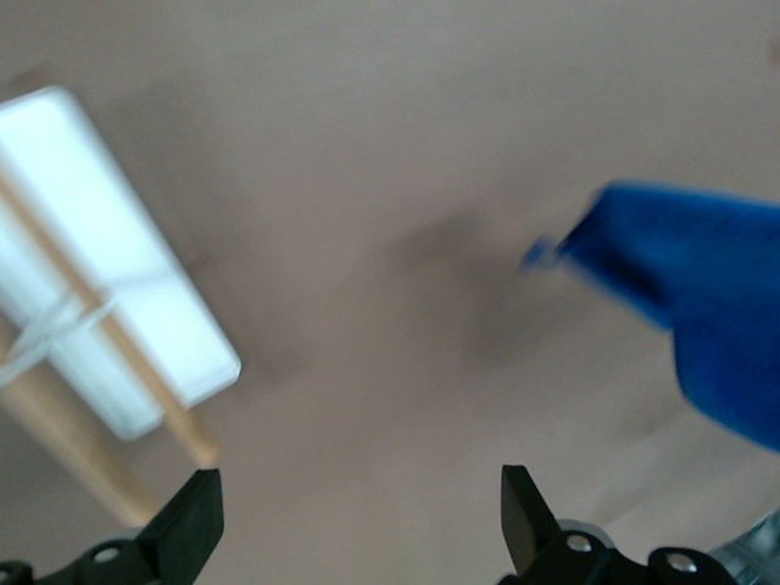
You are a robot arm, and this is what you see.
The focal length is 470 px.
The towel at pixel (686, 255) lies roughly 237 millimetres from the fingertips.
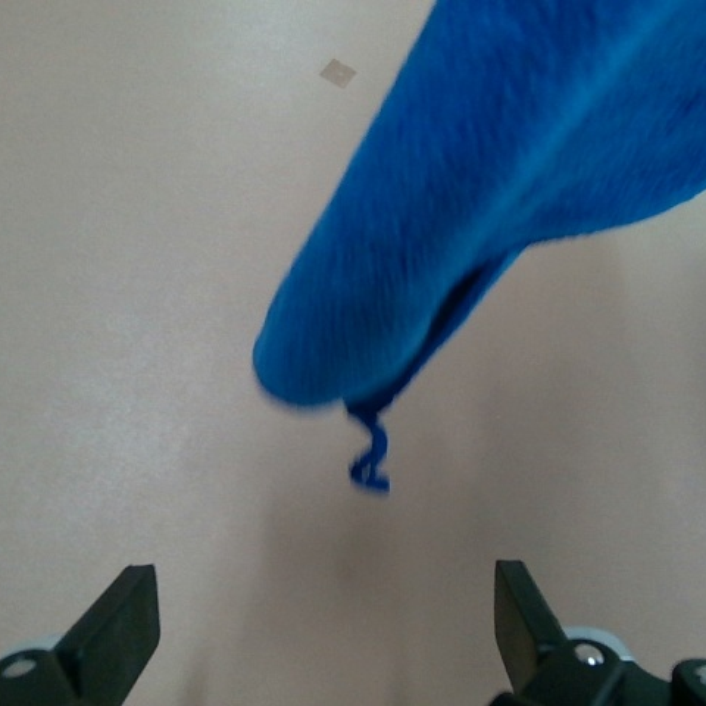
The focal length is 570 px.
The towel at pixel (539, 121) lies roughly 129 millimetres from the fingertips.
